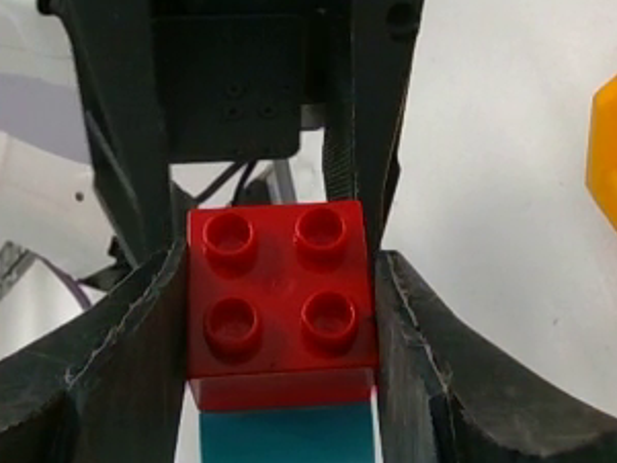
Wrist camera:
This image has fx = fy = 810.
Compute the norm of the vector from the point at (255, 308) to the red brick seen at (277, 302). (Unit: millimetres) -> roughly 6 millimeters
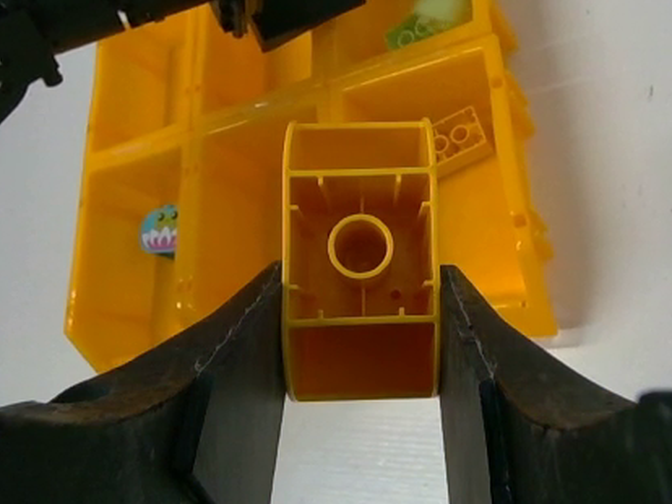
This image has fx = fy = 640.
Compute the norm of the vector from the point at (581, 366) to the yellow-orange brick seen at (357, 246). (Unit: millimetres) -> roughly 289 millimeters
